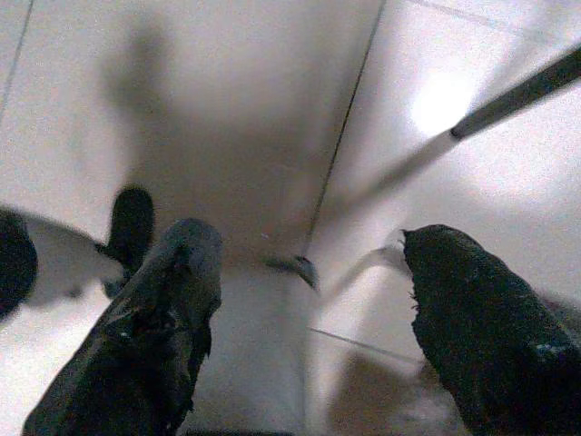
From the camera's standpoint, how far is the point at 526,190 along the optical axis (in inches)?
22.88

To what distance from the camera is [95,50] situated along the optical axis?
593 millimetres

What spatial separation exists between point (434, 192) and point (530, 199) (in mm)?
153

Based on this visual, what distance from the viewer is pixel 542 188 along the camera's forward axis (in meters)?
0.581

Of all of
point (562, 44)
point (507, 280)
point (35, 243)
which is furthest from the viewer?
point (562, 44)

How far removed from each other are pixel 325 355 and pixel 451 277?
0.580m

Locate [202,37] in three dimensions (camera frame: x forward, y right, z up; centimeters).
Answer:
(58.3, -13.9, 28.0)

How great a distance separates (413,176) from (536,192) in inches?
7.77

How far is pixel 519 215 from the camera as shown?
58.2 cm

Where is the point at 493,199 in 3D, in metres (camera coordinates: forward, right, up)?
(0.582, 0.322, 0.023)

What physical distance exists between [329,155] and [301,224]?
119mm

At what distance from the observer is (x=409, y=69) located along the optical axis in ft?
1.895

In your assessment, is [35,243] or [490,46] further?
[490,46]

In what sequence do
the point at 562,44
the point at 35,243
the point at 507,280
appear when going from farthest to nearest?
the point at 562,44 → the point at 35,243 → the point at 507,280

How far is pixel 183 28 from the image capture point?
0.583m

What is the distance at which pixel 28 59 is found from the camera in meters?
0.600

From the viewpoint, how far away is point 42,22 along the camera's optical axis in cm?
59.6

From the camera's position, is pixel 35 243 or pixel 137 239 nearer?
pixel 35 243

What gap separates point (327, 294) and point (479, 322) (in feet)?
1.796

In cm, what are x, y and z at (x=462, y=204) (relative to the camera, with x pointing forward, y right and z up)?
(58.3, 27.3, 1.4)

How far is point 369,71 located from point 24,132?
22.61 inches

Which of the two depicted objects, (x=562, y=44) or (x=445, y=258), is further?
(x=562, y=44)

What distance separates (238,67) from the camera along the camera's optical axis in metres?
0.583
